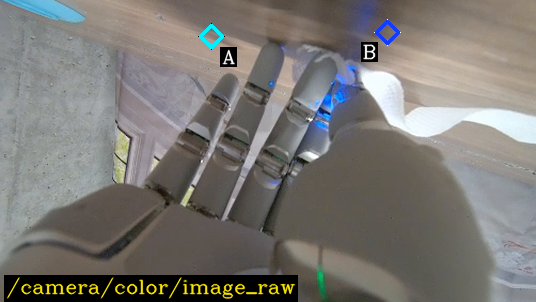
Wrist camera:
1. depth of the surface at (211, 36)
Roughly 0.163 m
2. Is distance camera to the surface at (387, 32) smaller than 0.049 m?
Nope
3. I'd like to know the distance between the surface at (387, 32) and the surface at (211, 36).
Roughly 0.116 m
